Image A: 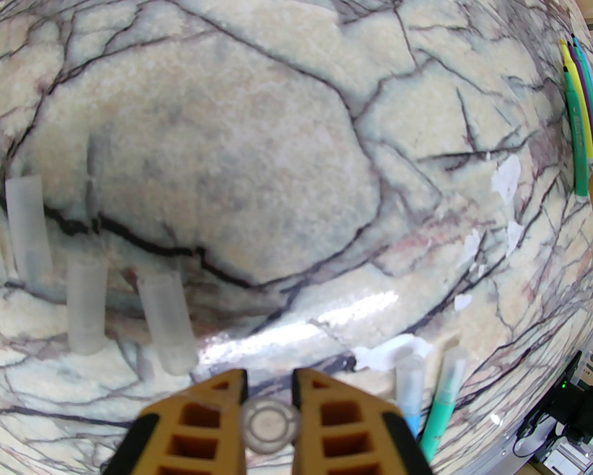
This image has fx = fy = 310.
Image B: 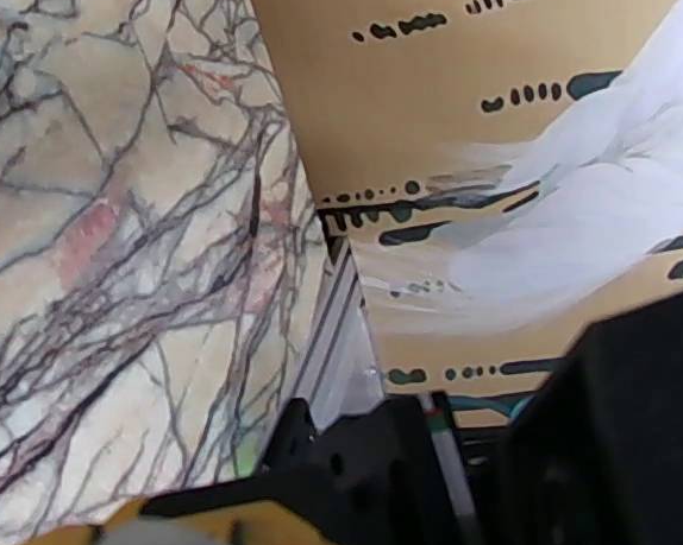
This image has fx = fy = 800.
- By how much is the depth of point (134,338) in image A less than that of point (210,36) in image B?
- 15.8 inches
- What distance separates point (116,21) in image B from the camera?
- 15.7 inches
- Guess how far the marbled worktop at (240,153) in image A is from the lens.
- 4.0 inches
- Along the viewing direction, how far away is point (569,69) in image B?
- 25.3 inches
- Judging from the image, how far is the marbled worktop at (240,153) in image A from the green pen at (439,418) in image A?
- 7.5 inches
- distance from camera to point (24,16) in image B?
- 12.6 inches
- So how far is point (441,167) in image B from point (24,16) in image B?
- 17.8 inches
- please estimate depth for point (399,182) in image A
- 4.6 inches
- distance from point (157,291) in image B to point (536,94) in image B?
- 15.6 inches
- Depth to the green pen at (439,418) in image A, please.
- 5.6 inches
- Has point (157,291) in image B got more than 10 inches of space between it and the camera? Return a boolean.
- true
